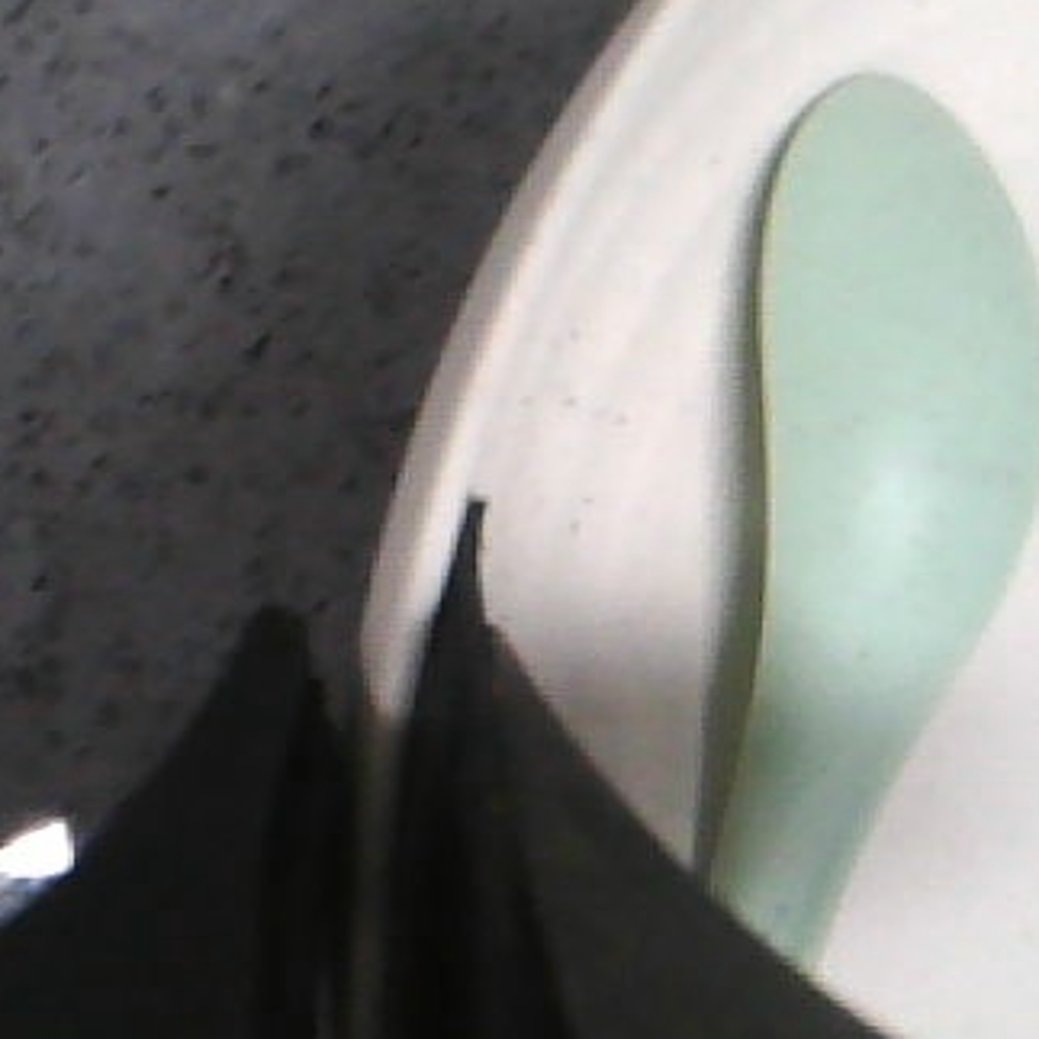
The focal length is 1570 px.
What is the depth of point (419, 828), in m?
0.101
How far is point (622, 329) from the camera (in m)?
0.154
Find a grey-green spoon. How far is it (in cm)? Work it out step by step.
Pixel: (899, 284)
Opposite edges: (858, 855), (925, 95)
Size in the image = √((925 - 858)² + (855 - 95)²) = 763 px
Physical size ≈ 8.2 cm
Distance = focal length · physical size / size in the image = 1570 · 8.2 / 763 = 16.9 cm
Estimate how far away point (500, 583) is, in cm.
14.8
